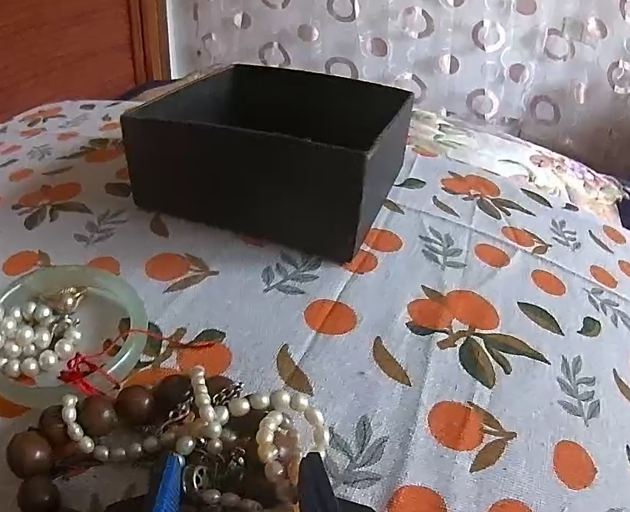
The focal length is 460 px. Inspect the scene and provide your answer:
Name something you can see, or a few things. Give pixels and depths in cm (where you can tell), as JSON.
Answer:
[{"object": "black open box", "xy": [266, 152], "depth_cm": 19.6}, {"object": "pale green jade bangle", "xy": [133, 314]}, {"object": "orange-print cloth", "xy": [500, 374], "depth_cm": 17.2}, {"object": "pearl bracelet", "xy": [285, 418]}]

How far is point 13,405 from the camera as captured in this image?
0.440 feet

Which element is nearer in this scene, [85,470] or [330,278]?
[85,470]

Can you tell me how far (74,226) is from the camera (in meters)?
0.230

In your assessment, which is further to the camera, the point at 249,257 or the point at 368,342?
the point at 249,257

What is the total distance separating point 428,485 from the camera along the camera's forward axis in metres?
0.130

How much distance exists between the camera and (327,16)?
1.920 metres

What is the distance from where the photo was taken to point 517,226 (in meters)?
0.272

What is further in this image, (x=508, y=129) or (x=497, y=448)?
(x=508, y=129)

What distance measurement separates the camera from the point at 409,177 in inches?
11.97

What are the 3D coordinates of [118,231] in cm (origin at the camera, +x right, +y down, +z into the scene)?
(-10.3, -1.6, 22.7)

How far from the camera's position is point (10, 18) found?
2.528 feet

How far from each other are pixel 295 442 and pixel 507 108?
211.9 centimetres

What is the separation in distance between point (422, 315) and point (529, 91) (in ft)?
6.644

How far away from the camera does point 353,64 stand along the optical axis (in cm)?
202.2

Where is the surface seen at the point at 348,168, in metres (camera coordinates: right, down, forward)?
(0.014, -0.037, 0.188)

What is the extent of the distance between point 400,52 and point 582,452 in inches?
81.20

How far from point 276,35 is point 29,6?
1.389 metres
